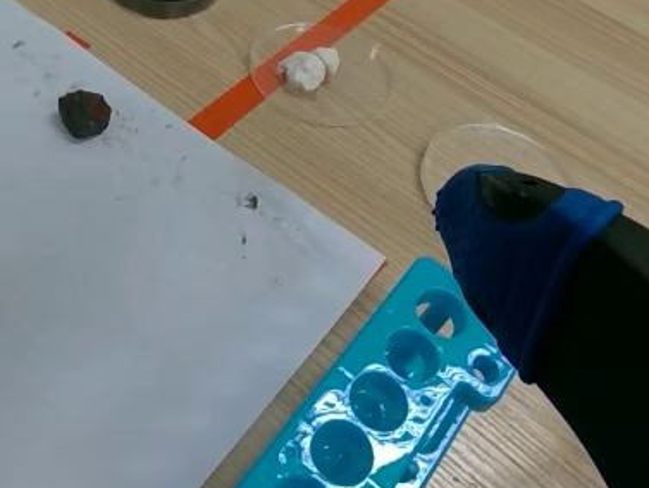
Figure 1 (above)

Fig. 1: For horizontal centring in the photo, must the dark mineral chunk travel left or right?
right
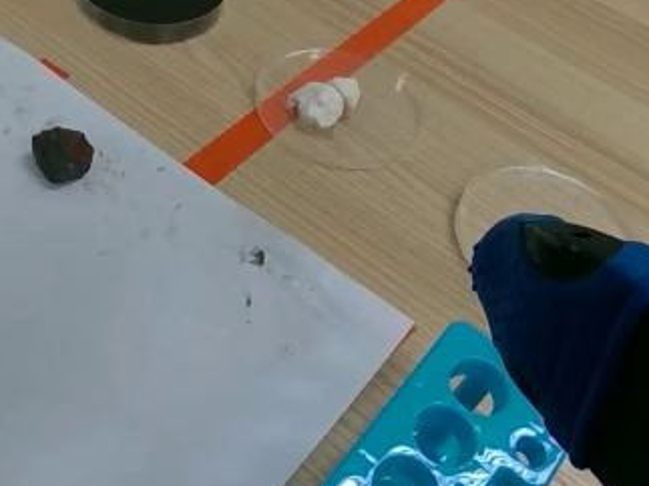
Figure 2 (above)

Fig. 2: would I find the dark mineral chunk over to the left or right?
left
